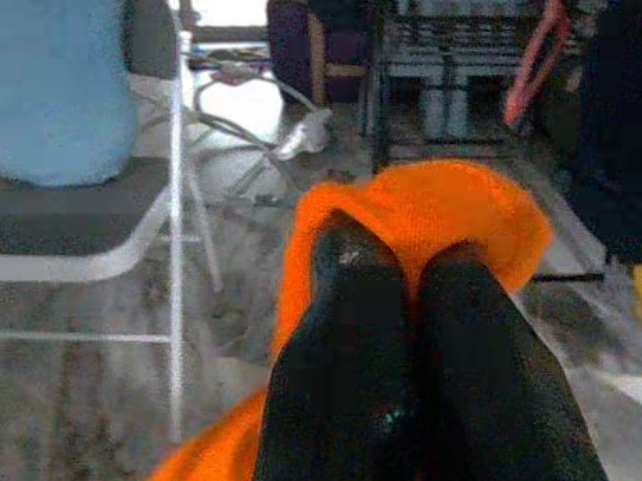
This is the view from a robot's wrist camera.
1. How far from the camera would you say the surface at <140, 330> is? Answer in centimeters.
120.8 cm
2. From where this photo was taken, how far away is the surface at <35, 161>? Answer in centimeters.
91.5 cm
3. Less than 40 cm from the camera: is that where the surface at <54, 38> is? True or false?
false
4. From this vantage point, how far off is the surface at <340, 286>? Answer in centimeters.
7.2 cm
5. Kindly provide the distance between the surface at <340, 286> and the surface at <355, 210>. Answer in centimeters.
1.9 cm
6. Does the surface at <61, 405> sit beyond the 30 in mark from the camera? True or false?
true
